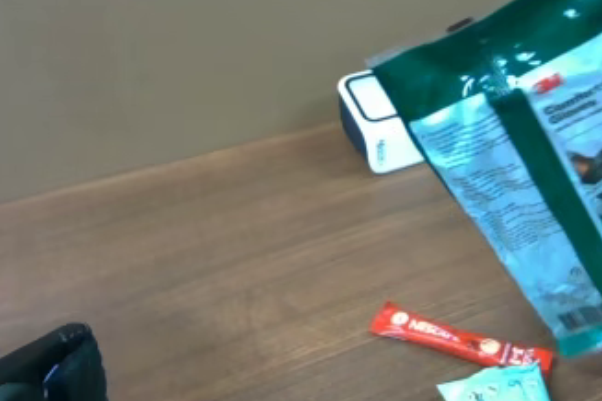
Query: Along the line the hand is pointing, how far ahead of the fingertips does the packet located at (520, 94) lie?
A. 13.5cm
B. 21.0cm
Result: B
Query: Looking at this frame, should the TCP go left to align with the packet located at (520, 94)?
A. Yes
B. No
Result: B
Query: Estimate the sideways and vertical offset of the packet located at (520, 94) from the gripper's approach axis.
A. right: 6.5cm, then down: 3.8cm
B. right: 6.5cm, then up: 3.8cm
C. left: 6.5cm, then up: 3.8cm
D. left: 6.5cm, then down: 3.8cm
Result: A
